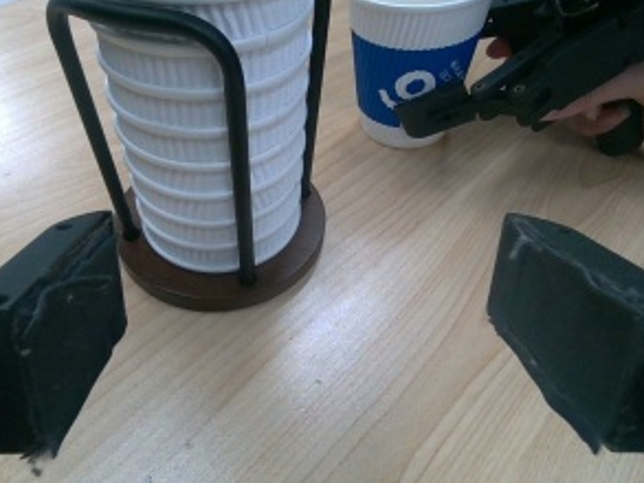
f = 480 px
(1) Is the distance from the camera to the point at (271, 36) greater than the distance to the point at (20, 185)?
Solution: no
(2) Distance from camera: which is greater, the point at (427, 9) or the point at (7, 385)? Use a full sentence.
Solution: Of the point at (427, 9) and the point at (7, 385), the camera is farther from the point at (427, 9).
(3) i need the depth for the point at (522, 156)
No need to be exact. Use a full sentence.
Solution: In camera coordinates, the point at (522, 156) has a depth of 0.32 m.
(4) For this image, determine the depth of the point at (280, 187). No need to be exact. Use a full sentence.
Solution: The point at (280, 187) appears at a camera distance of 0.20 m.
(5) Looking at this photo, what's the depth of the point at (275, 218)? No need to be exact. Use a full sentence.
Solution: The z-distance from the camera to the point at (275, 218) is 0.21 m.
